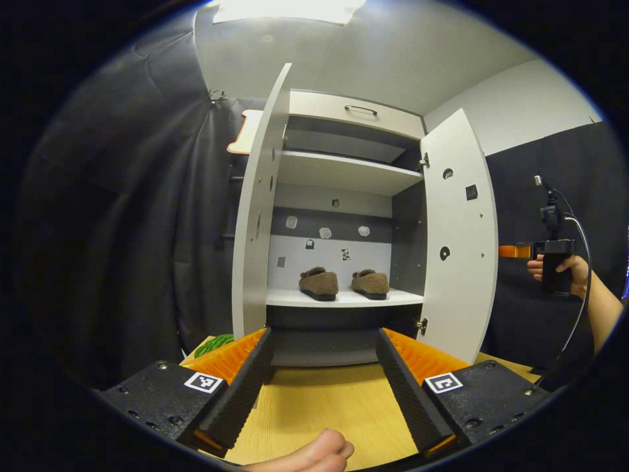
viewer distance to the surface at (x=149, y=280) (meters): 0.553
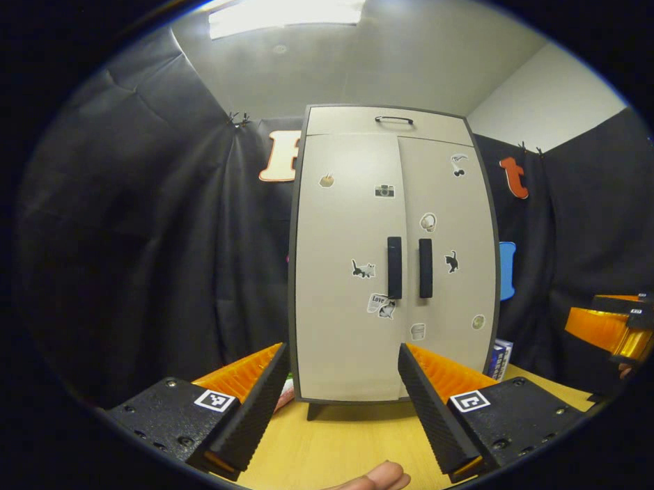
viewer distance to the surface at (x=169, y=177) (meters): 0.552
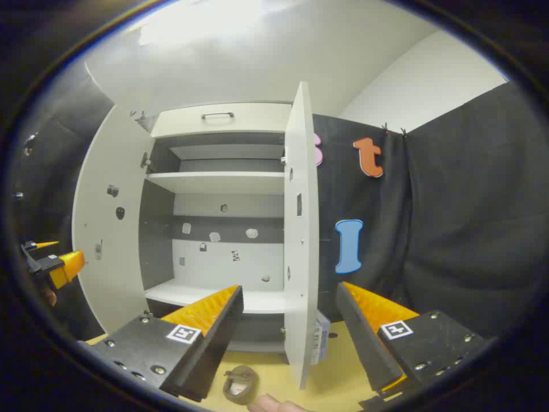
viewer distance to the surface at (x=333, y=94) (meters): 1.712
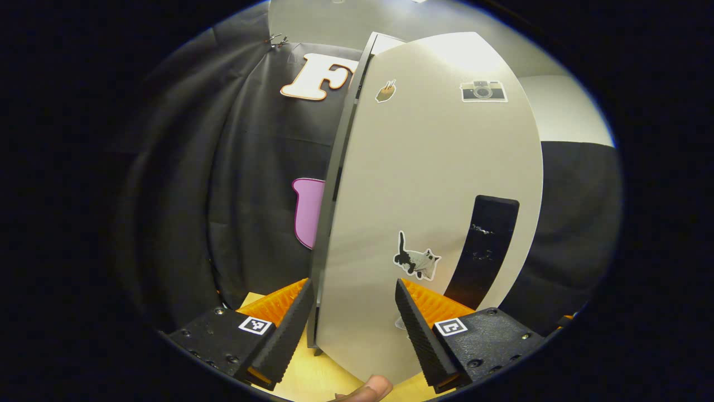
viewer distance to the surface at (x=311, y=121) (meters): 0.554
